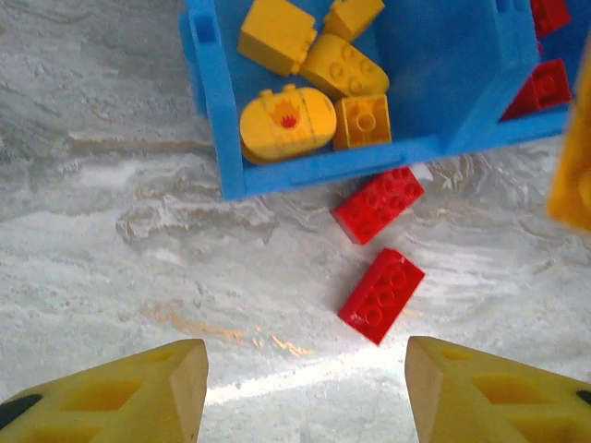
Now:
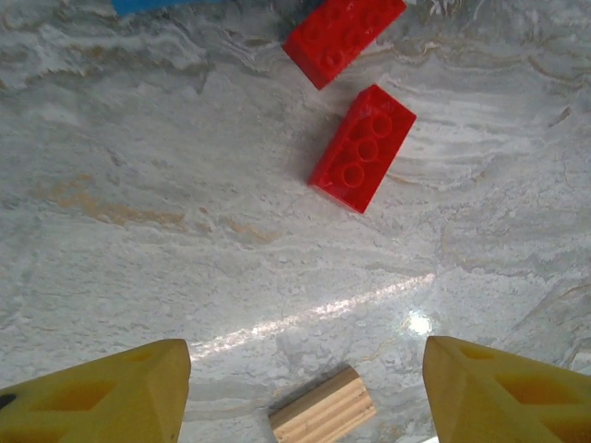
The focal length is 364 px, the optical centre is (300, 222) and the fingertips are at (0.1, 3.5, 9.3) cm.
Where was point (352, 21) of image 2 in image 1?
[384, 205]
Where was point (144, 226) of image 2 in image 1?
[213, 339]
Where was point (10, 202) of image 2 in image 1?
[124, 316]
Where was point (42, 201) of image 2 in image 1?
[146, 317]
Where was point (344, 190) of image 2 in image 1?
[366, 326]
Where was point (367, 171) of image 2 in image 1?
[384, 313]
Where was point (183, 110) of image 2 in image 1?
[252, 255]
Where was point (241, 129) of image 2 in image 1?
[293, 271]
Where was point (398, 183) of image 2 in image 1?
[407, 315]
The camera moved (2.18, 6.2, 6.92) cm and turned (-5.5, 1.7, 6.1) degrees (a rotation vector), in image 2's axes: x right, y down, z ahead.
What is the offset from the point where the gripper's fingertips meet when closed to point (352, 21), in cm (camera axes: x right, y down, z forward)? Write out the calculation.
Match in image 1: (384, 205)
Lens distortion: small
Without the rotation = (384, 205) rotated by (5.5, -1.7, -6.1) degrees = (369, 162)
Parallax in y = 162 - 21 = 141 px
Pixels from centre = 162 - 222 = -60 px
Depth = (focal length * move down - pixels from centre * move ahead) / parallax = (364 * 6.2 - (-60) * 6.92) / 141 = (2256.8 - (-415.2)) / 141 = 2672 / 141 = 19.0 cm
Right of the camera = (x - centre x) * depth / focal length = (352 - 300) * 19.0 / 364 = 2.7 cm
Down from the camera = (y - centre y) * depth / focal length = (21 - 222) * 19.0 / 364 = -10.5 cm
Offset = (right, down, depth) - fingertips = (2.7, -10.5, 19.0) - (0.1, 3.5, 9.3) = (2.6, -14.0, 9.7) cm
Is that point where the fingertips would close? no
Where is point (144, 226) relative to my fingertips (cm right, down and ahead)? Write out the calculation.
Match in image 1: (213, 339)
Lens distortion: small
Without the rotation = (213, 339) rotated by (5.5, -1.7, -6.1) degrees = (215, 311)
Parallax in y = 311 - 226 = 85 px
Pixels from centre = 311 - 222 = 89 px
Depth = (focal length * move down - pixels from centre * move ahead) / parallax = (364 * 6.2 - 89 * 6.92) / 85 = (2256.8 - 615.88) / 85 = 1640.92 / 85 = 19.3 cm
Right of the camera = (x - centre x) * depth / focal length = (144 - 300) * 19.3 / 364 = -8.3 cm
Down from the camera = (y - centre y) * depth / focal length = (226 - 222) * 19.3 / 364 = 0.2 cm
Offset = (right, down, depth) - fingertips = (-8.3, 0.2, 19.3) - (0.1, 3.5, 9.3) = (-8.4, -3.3, 10.0) cm
Is that point where the fingertips would close? no
